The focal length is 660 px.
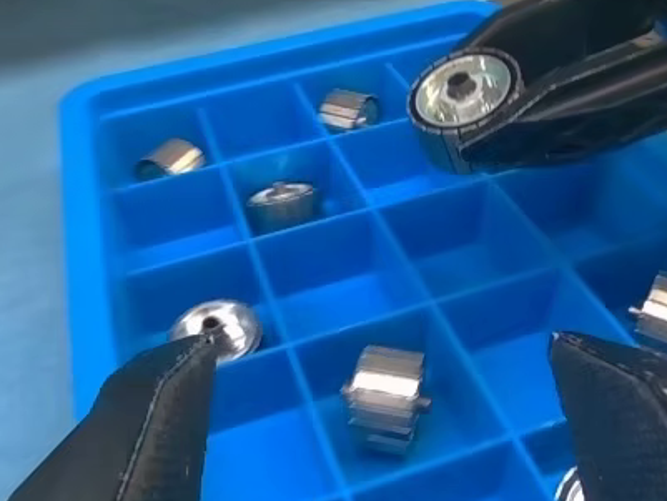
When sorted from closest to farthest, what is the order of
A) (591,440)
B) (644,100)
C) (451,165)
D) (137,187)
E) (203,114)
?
(591,440)
(644,100)
(451,165)
(137,187)
(203,114)

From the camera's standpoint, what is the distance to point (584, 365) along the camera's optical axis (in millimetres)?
91

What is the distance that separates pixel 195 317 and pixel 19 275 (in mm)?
125

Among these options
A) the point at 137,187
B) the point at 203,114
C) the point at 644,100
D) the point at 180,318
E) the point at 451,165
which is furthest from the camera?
the point at 203,114

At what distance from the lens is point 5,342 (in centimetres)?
27.9

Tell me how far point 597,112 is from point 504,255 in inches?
4.11

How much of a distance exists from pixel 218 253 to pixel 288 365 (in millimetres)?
59

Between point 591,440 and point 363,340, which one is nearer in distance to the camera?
point 591,440

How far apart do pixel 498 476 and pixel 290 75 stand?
226 millimetres

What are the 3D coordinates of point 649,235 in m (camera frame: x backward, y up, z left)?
(-0.243, 0.005, -0.116)

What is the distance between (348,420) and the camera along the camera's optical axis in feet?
0.741

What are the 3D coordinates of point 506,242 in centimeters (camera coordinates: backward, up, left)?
(-26.7, 0.3, -7.0)

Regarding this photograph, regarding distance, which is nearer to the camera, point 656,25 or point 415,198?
point 656,25

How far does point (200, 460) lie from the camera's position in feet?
0.294

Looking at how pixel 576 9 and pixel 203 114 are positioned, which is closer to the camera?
pixel 576 9

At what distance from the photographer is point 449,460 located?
183 mm

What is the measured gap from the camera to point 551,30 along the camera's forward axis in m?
0.218

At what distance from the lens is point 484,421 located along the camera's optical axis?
200 mm

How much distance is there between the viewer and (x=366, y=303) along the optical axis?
267mm

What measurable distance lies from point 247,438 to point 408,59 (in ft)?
0.723

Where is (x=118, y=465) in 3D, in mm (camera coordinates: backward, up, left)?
(-65, -22, 22)

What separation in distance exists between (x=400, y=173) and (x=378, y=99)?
4.6 centimetres

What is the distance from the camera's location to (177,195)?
0.293m
